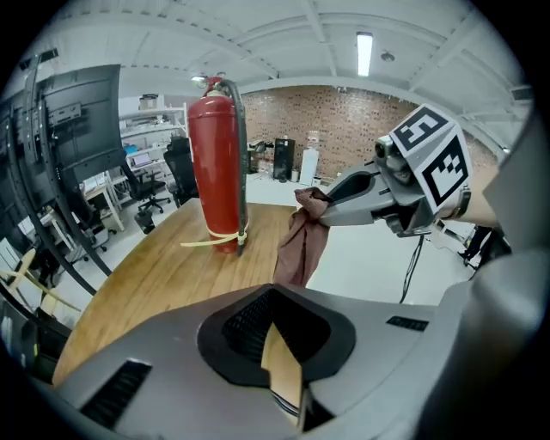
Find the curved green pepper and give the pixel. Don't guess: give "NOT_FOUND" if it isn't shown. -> NOT_FOUND
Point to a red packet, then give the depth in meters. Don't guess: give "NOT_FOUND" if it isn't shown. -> NOT_FOUND
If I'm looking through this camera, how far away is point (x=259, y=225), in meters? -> 0.502
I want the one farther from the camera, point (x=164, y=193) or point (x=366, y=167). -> point (x=164, y=193)
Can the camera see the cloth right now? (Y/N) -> Y
